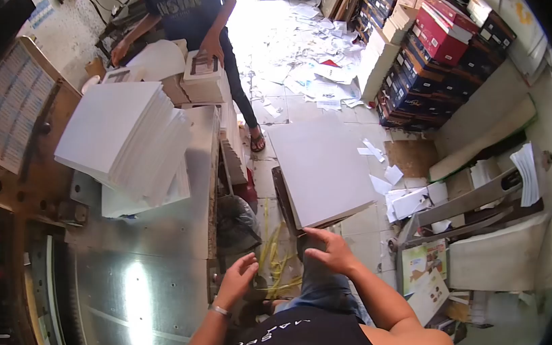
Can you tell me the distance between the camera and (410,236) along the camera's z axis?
1.07 m

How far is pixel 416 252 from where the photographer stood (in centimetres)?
100.8

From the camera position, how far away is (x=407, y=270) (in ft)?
3.21

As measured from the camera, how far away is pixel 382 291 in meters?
0.34

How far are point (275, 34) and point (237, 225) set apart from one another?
5.939 feet

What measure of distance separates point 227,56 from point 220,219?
0.83 metres

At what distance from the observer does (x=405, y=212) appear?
1.19 m

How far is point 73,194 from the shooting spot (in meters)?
0.41

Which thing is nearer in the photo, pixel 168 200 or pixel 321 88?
pixel 168 200

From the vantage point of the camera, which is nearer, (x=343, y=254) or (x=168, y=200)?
(x=343, y=254)

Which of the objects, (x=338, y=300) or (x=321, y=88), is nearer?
(x=338, y=300)

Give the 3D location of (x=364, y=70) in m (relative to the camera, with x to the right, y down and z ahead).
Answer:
(0.746, -0.854, 1.489)

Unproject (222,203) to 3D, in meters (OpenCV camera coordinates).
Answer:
(-0.275, 0.159, 1.046)

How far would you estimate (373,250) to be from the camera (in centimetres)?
118.5

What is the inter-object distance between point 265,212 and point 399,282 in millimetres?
995

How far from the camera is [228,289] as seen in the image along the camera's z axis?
0.43 meters

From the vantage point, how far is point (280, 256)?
3.965 feet

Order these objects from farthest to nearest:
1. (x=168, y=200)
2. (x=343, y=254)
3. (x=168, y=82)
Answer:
(x=168, y=82)
(x=168, y=200)
(x=343, y=254)

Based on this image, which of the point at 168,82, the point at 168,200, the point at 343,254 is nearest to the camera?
the point at 343,254

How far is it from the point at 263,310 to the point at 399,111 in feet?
5.22

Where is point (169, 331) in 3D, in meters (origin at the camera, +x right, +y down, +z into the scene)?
(-0.299, 0.463, 0.416)

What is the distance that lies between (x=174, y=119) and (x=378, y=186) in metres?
1.34

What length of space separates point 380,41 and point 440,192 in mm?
1105
